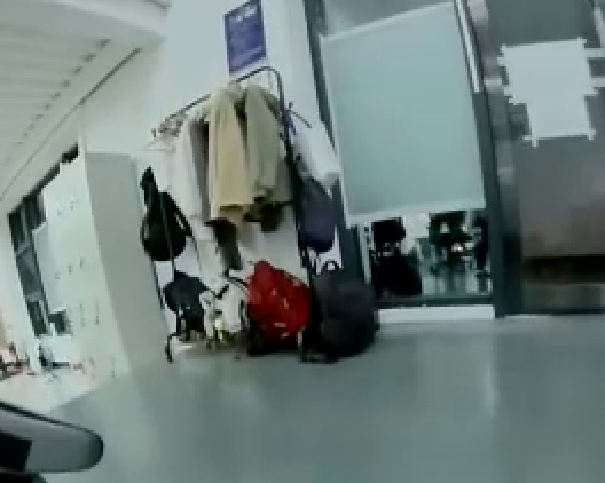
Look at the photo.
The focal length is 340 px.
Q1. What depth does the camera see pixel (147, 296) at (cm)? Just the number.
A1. 269.9

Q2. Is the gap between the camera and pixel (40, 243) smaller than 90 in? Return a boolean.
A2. False

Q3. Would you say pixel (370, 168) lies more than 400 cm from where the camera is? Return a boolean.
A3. False

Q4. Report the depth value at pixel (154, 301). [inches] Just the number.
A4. 107.6

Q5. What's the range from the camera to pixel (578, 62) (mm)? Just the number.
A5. 1555

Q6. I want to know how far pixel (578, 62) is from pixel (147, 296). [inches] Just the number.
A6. 126.9

